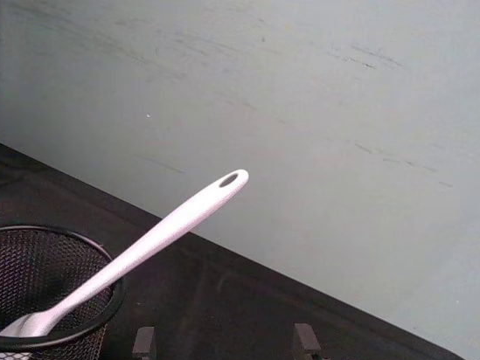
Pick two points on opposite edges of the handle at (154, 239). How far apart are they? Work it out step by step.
Physical size ≈ 12.8 cm
Edges: (51, 317), (246, 172)
Apparent size = sqrt((246 - 51)^2 + (317 - 172)^2) = 243 px
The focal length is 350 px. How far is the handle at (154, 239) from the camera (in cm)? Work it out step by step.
Distance = focal length * physical size / apparent size = 350 * 12.8 / 243 = 18.4 cm
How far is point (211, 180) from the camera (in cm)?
74.2
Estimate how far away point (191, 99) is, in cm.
69.2
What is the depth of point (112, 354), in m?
0.269
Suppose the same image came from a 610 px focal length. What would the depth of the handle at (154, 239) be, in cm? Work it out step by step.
Distance = focal length * physical size / apparent size = 610 * 12.8 / 243 = 32.1 cm
